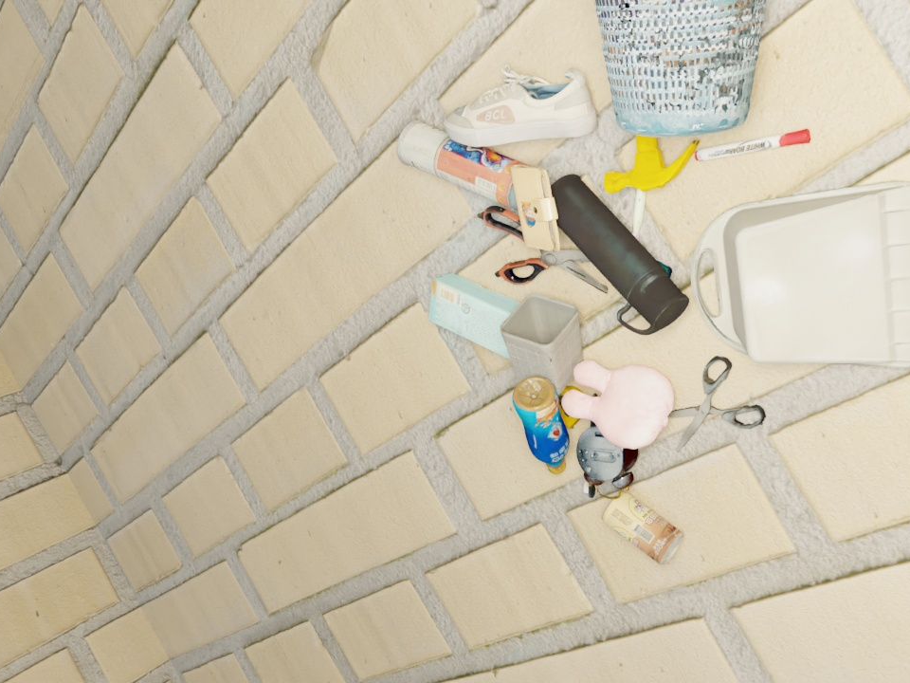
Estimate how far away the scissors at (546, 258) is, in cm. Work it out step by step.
Opposite edges: (478, 215), (607, 290)
Real span across the view ≈ 21.7 cm
Span in the image = √((607 - 478)² + (290 - 215)²) = 149 px
Focal length ≈ 870 px
Depth = focal length × real span / span in the image = 870 × 21.7 / 149 = 126.7 cm
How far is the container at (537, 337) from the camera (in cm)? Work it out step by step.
Opposite edges: (556, 299), (556, 390)
Real span across the view ≈ 13.3 cm
Span in the image = 390 - 299 = 91 px
Depth = focal length × real span / span in the image = 870 × 13.3 / 91 = 127.2 cm
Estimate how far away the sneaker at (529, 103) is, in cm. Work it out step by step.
Opposite edges: (444, 119), (593, 103)
Real span across the view ≈ 20.5 cm
Span in the image = √((593 - 444)² + (119 - 103)²) = 150 px
Depth = focal length × real span / span in the image = 870 × 20.5 / 150 = 118.9 cm
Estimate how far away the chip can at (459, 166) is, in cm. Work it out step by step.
Opposite edges: (398, 138), (512, 185)
Real span across the view ≈ 18.2 cm
Span in the image = √((512 - 398)² + (185 - 138)²) = 123 px
Depth = focal length × real span / span in the image = 870 × 18.2 / 123 = 128.7 cm
